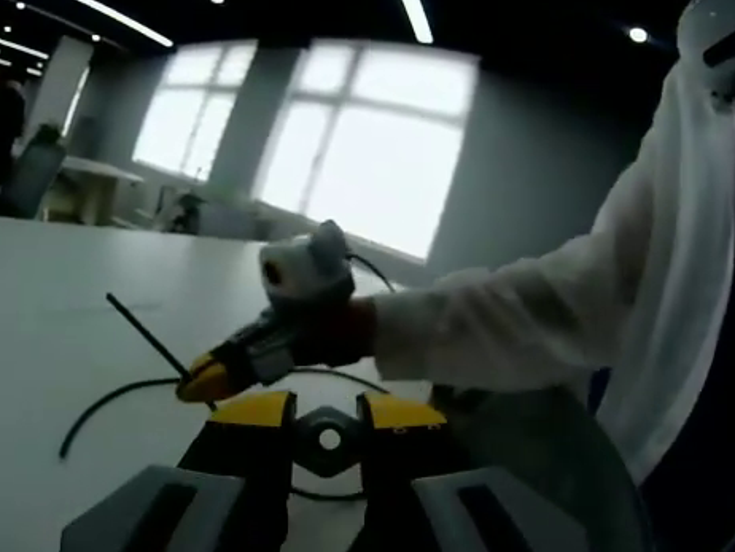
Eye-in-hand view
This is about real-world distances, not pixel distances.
straight-line distance the spot at pixel (266,226) to the spot at pixel (169,368):
8.5 ft.
estimated depth of the spot at pixel (266,226):
9.5 ft.
the spot at pixel (470,93) depth:
7.5 ft.
